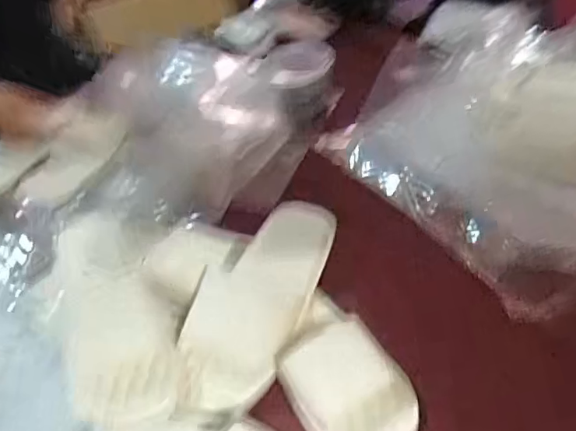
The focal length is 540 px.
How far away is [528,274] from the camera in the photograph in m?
0.593

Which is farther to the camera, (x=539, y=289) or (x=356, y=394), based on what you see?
(x=539, y=289)

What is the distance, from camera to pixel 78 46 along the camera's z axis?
1.361 meters

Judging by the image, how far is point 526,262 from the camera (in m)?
0.594

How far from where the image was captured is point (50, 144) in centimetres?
92.3

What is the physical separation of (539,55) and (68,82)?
101.7 centimetres

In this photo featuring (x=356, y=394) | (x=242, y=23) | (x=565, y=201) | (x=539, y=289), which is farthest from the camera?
(x=242, y=23)

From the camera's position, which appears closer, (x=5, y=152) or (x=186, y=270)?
(x=186, y=270)

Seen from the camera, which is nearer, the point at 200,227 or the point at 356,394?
the point at 356,394

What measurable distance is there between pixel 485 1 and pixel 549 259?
98.3 centimetres

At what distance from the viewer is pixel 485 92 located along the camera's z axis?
0.817 meters

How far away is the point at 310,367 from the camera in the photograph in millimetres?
505

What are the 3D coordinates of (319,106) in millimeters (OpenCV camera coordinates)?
(58, -195, 996)

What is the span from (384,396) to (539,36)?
655 mm

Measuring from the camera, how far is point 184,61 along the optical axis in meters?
1.074

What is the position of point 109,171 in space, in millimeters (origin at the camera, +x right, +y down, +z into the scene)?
(-250, -61, 778)

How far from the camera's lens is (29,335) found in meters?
0.671

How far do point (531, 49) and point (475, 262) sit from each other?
0.461m

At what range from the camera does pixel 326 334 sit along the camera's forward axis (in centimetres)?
51.4

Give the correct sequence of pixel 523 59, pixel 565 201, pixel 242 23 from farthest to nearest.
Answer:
1. pixel 242 23
2. pixel 523 59
3. pixel 565 201

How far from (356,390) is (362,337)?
0.050 m

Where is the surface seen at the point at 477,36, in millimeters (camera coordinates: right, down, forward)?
(333, -312, 964)

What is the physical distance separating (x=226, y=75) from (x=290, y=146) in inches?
12.18
